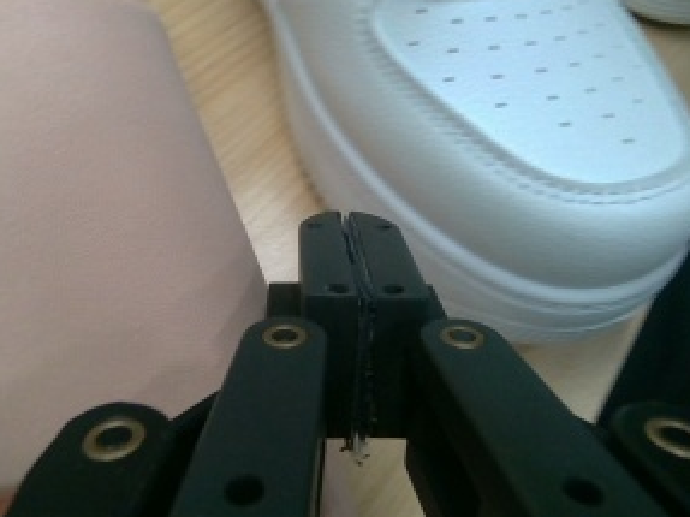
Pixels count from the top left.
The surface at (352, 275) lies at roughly 90 mm from the camera.
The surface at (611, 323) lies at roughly 132 mm from the camera.
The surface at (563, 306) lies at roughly 123 mm from the camera.
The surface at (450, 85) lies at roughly 120 mm from the camera.
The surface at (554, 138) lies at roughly 116 mm from the camera.
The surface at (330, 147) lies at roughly 149 mm from the camera.
